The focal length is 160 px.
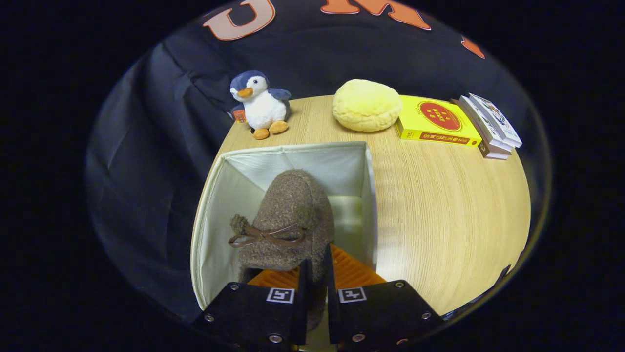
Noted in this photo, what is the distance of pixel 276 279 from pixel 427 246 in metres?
0.277

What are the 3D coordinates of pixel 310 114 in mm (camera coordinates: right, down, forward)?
(-22, -237, 451)

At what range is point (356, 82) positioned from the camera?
0.303 metres

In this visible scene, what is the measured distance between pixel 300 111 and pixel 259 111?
6.02 inches

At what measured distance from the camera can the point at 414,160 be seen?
1.021ft

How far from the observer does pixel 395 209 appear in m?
0.276

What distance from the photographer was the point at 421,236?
0.237m

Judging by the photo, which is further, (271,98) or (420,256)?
(271,98)

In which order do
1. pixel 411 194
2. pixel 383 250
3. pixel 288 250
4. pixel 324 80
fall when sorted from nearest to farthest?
pixel 288 250, pixel 383 250, pixel 411 194, pixel 324 80

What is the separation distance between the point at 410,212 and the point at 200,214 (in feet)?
1.111

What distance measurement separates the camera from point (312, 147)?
0.163m

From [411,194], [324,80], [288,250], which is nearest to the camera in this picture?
[288,250]

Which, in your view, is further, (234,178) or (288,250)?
(234,178)

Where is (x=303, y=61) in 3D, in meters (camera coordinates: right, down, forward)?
(-0.051, -0.511, 0.430)

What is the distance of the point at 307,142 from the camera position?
0.399m

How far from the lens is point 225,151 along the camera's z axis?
1.539 ft

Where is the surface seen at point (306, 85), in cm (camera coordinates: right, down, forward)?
(-4.4, -45.6, 54.6)

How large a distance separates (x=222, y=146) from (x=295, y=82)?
1.360 ft

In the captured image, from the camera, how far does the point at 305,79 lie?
51.9cm

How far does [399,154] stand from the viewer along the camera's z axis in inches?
12.83

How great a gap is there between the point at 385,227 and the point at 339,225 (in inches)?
3.39

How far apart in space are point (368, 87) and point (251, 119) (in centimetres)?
31.3

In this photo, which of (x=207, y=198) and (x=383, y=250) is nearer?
(x=207, y=198)
